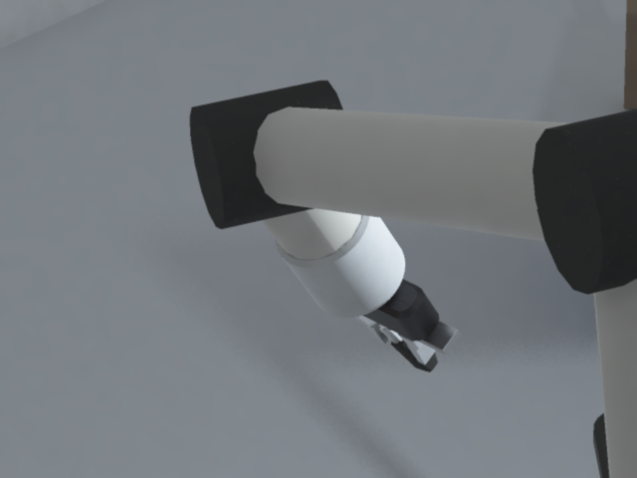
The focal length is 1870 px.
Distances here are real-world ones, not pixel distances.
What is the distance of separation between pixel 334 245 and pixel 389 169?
0.190m

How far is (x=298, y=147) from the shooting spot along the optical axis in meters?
0.999

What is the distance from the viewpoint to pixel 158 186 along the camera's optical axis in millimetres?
3738

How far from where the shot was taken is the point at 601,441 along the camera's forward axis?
2265 millimetres

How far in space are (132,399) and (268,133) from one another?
216.8 centimetres

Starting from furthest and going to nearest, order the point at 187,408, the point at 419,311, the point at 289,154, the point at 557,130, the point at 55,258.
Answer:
1. the point at 55,258
2. the point at 187,408
3. the point at 419,311
4. the point at 289,154
5. the point at 557,130

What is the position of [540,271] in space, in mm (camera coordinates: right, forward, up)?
(405, 3398, -59)

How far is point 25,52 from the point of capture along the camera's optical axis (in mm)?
4280

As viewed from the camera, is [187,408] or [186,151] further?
[186,151]

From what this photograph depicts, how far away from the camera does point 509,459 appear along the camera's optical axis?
2.960m

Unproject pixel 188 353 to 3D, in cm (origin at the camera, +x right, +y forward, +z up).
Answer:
(-22.6, 325.6, -19.9)

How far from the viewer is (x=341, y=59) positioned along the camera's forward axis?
415.0 centimetres

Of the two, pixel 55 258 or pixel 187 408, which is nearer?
pixel 187 408

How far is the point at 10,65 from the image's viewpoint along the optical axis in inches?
166.55

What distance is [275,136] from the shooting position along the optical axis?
3.355 ft

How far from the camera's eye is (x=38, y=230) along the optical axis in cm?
362.8

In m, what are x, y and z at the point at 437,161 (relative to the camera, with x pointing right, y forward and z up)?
(0.057, 0.888, 0.037)

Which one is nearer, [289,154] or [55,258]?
[289,154]

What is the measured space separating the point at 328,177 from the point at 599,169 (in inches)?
9.41

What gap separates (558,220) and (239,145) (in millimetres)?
280

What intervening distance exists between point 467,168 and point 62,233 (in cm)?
280.4

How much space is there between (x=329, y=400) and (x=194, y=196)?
0.729 meters

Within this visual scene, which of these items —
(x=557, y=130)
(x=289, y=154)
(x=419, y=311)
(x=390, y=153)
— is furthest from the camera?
(x=419, y=311)
